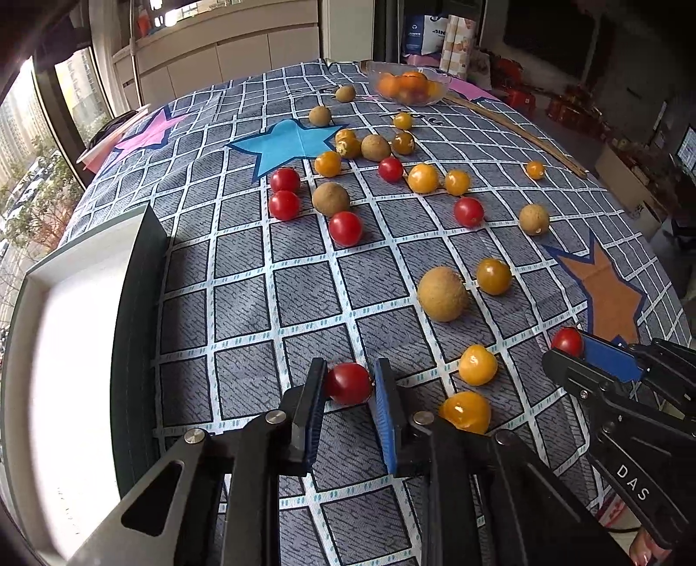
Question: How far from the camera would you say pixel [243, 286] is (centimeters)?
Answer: 15.2 centimeters.

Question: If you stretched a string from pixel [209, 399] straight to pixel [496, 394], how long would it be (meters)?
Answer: Close to 0.150 meters.

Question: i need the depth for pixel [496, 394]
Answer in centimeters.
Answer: 12.0 centimeters or so.

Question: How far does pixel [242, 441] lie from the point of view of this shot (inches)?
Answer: 2.5 inches from the camera.

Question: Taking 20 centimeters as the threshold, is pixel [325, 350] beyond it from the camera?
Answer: no

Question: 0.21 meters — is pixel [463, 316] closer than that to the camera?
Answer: yes

